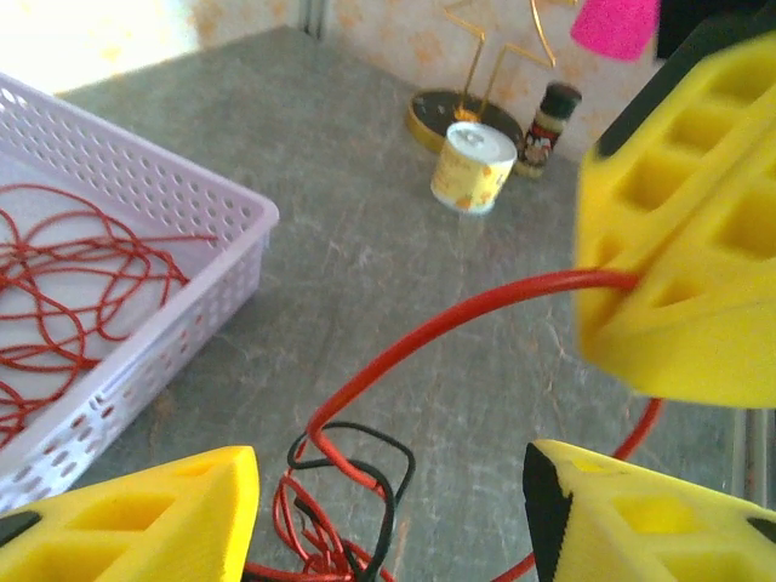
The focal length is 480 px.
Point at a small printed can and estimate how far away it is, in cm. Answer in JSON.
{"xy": [478, 157], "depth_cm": 46.5}
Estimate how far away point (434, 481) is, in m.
0.31
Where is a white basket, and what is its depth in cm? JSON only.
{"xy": [55, 144], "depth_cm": 37.8}
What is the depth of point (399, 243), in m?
0.45
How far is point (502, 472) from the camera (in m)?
0.32
